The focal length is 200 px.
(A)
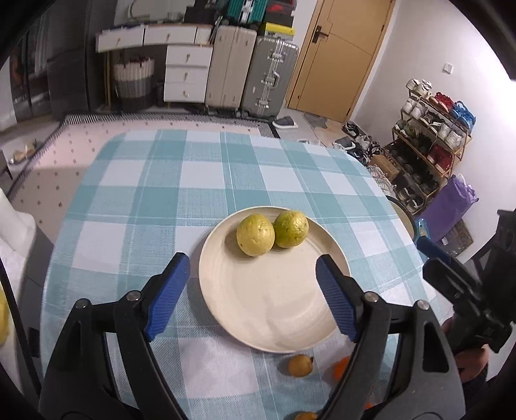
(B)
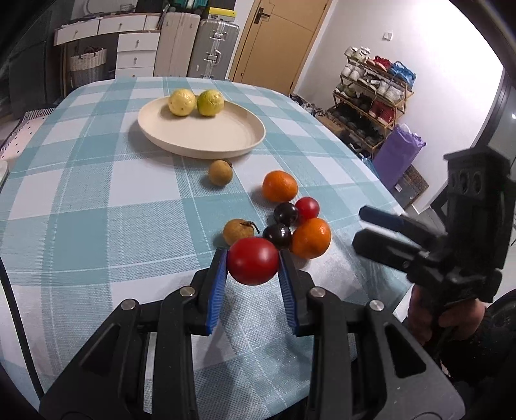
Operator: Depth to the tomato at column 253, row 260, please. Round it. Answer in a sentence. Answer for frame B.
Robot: The range from the camera to the tomato at column 253, row 260 is 11 centimetres.
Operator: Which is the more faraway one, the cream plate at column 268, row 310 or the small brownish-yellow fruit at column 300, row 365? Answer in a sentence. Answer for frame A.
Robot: Comparing the cream plate at column 268, row 310 with the small brownish-yellow fruit at column 300, row 365, the object at greater depth is the cream plate.
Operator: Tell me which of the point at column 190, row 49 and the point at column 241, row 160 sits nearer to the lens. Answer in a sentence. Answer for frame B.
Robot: Comparing the point at column 190, row 49 and the point at column 241, row 160, the smaller distance from the camera belongs to the point at column 241, row 160.
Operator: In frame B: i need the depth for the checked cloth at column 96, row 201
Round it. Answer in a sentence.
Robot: The distance between the lens and the checked cloth at column 96, row 201 is 16 centimetres.
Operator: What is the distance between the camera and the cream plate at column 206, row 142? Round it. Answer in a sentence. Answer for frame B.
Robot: Along the camera's viewing axis, the cream plate at column 206, row 142 is 27 centimetres out.
